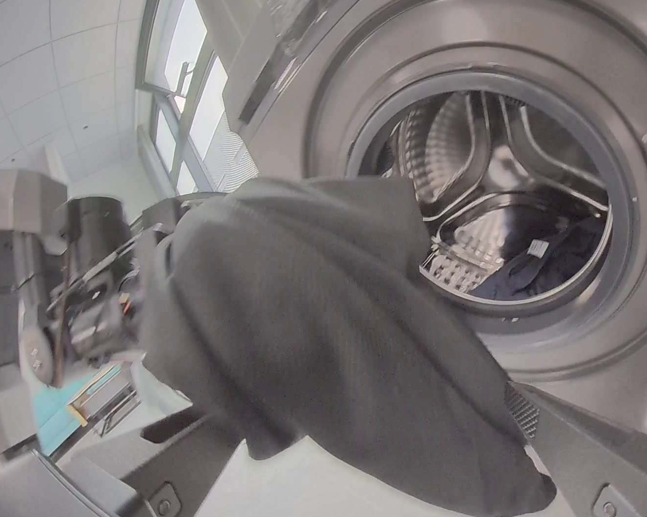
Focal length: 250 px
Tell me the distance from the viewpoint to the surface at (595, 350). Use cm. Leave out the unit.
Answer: 16.7
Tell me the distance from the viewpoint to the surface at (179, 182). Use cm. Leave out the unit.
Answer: 329.1
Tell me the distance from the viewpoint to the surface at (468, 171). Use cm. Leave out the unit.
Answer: 43.5
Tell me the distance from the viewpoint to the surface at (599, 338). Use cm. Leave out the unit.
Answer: 16.0
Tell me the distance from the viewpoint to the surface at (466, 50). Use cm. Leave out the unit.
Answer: 14.1
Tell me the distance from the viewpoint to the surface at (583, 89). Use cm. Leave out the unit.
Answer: 9.3
